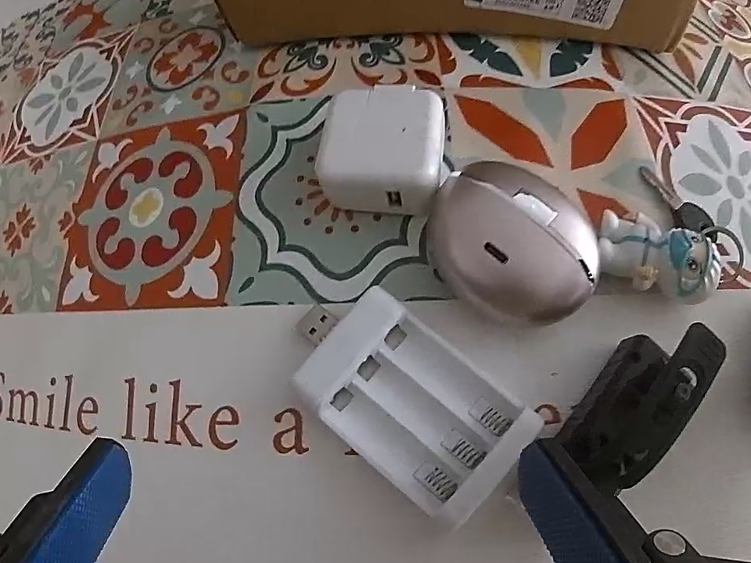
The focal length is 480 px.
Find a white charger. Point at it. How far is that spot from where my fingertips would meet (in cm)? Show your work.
Where the fingertips would meet: pixel (323, 433), depth ≈ 13.1 cm
White charger: pixel (379, 159), depth ≈ 16.0 cm
Ahead = object depth - fingertip depth = 16.0 - 13.1 = 2.9 cm
Right of the fingertips ≈ 1.9 cm
Down from the fingertips ≈ -8.6 cm
Straight-line distance = √(ahead² + right² + down²) = √(2.9² + 1.9² + (-8.6)²) = 9.3 cm
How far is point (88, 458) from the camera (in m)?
0.10
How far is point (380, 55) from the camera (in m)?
0.21
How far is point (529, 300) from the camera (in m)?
0.14
